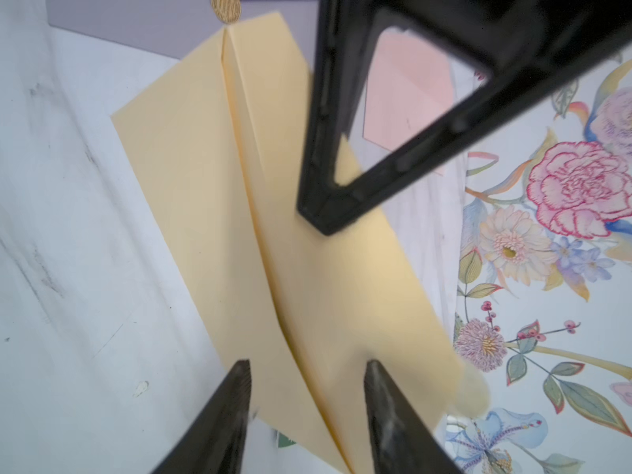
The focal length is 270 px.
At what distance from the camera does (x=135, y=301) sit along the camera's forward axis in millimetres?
183

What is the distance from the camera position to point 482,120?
6.2 cm

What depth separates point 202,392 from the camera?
0.217m

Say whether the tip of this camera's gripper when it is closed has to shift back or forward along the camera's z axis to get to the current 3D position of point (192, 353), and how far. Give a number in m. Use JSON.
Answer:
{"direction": "forward", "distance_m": 0.113}

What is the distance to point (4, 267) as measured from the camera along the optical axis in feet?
0.464

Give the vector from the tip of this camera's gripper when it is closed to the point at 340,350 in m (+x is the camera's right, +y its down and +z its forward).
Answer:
(0.012, -0.006, 0.008)

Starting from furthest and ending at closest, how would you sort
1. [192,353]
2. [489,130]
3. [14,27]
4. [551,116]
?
[551,116]
[192,353]
[14,27]
[489,130]

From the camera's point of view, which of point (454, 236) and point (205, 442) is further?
point (454, 236)

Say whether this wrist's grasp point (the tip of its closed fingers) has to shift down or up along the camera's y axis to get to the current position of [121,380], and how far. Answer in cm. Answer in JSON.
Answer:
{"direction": "down", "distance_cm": 4.4}

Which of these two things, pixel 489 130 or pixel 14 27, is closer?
pixel 489 130

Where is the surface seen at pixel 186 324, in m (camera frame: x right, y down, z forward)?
(-0.102, 0.064, 0.206)

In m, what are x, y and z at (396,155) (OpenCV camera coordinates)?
(0.023, -0.022, 0.075)

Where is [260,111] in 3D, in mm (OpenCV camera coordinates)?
(-20, -40, 90)

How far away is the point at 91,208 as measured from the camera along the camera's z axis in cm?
16.4

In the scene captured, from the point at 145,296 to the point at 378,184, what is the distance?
18.5 centimetres

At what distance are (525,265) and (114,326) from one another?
24.45 inches

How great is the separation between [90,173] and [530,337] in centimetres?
65.7

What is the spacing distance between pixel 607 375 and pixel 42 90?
0.719 m

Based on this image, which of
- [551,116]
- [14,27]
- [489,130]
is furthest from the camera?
[551,116]

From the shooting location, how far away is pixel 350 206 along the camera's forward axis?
0.084 meters

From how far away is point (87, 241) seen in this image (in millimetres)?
164

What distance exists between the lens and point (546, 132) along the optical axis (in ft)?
1.641

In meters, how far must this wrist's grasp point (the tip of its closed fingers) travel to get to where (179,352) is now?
0.152

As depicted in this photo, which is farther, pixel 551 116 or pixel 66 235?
pixel 551 116

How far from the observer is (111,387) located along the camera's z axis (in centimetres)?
17.6

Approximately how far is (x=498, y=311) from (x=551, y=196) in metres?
0.217
